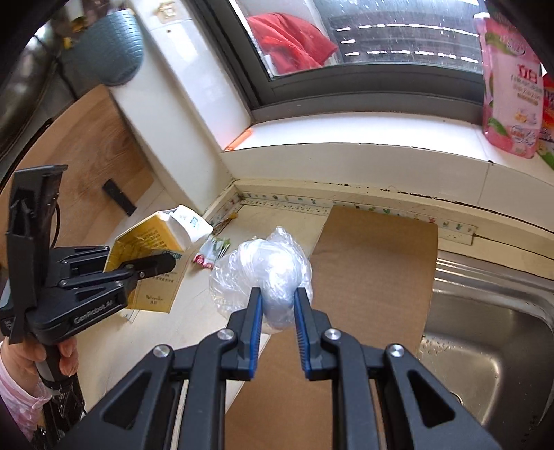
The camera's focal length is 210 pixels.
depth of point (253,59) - 32 centimeters.
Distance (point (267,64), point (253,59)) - 3 centimeters.
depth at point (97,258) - 14 centimeters.
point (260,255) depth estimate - 13 centimeters.
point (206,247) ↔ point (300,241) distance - 16 centimeters.
